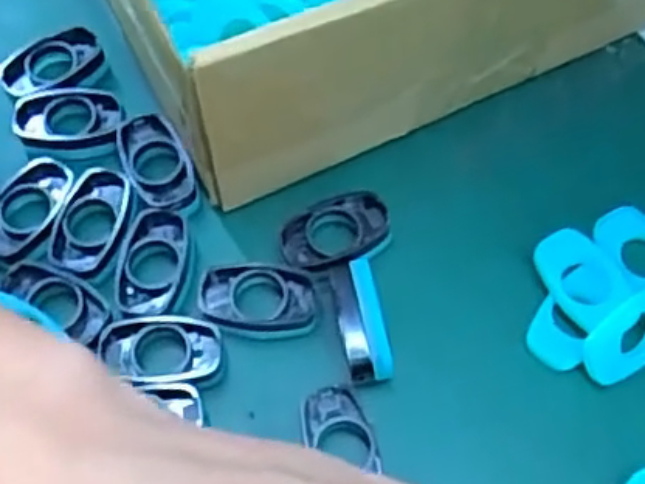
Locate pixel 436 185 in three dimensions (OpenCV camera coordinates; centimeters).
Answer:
(3.4, -1.7, 27.2)

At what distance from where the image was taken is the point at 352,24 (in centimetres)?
21.7

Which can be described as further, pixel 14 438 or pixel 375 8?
pixel 375 8

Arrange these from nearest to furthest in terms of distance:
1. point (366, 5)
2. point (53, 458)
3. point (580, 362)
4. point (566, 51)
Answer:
1. point (53, 458)
2. point (366, 5)
3. point (580, 362)
4. point (566, 51)

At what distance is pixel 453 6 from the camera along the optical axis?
0.747ft

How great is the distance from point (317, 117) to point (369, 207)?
3.2 cm

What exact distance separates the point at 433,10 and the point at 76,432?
13.0cm

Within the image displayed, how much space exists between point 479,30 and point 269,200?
0.078m

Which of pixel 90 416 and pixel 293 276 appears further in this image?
pixel 293 276

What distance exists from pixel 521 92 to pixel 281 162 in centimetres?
8.3

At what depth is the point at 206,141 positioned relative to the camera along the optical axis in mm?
234

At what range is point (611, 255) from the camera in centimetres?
25.6

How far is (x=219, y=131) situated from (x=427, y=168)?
0.072m

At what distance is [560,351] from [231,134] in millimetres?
106

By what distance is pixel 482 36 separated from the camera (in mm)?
248

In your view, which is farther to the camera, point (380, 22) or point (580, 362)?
point (580, 362)

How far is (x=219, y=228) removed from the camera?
0.878ft

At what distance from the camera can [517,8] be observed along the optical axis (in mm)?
243

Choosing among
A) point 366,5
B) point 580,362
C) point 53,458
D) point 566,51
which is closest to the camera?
point 53,458

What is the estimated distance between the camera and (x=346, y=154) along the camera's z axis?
27.1cm

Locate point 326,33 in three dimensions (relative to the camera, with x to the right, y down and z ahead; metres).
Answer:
(0.001, -0.050, 0.216)

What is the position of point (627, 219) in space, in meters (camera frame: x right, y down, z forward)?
(0.088, -0.007, 0.262)

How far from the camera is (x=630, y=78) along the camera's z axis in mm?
287
